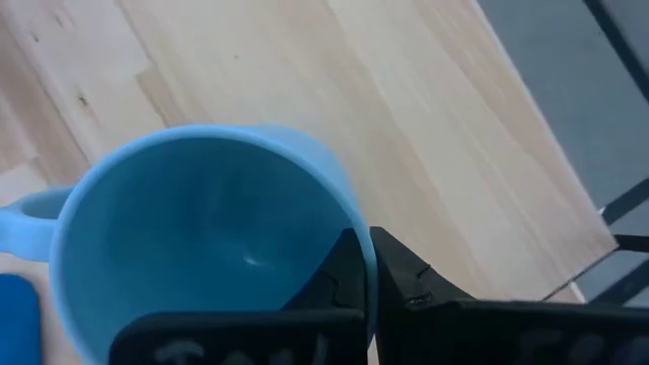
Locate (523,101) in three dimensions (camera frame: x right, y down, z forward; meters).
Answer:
(0.126, -0.053, 0.208)

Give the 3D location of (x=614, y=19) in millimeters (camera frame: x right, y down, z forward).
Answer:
(1258, -721, 1431)

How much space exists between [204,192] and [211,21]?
0.11 m

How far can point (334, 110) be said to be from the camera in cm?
19.2

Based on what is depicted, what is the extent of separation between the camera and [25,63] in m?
0.31

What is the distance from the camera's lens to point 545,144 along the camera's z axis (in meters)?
0.21

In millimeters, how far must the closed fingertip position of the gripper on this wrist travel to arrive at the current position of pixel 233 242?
68

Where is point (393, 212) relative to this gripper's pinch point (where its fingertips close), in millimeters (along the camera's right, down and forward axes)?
(29, -3, 81)

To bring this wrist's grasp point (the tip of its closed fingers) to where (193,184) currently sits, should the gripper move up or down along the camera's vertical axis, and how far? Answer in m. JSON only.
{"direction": "up", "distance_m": 0.019}

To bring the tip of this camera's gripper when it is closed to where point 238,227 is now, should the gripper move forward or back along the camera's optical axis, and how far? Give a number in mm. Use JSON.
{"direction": "forward", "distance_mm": 43}

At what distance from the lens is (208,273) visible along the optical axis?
139mm

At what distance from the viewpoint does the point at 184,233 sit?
13.8cm

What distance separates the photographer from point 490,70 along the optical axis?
8.16 inches

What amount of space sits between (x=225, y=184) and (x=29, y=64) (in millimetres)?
311

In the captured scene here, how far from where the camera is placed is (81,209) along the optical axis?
8.7 cm

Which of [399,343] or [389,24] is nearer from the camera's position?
[399,343]

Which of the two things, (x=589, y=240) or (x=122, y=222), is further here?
(x=589, y=240)

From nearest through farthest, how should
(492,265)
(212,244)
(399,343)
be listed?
(399,343) → (212,244) → (492,265)

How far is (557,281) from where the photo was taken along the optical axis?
199mm

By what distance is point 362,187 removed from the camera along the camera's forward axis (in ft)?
0.62

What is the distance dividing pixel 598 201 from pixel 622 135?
31.1 centimetres

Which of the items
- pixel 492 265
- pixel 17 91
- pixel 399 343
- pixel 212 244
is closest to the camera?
pixel 399 343

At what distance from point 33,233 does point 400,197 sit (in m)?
0.16

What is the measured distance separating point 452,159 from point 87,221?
0.592ft

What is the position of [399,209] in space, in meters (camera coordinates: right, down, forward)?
(0.042, 0.014, 0.191)

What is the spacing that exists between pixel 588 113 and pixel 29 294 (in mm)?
1779
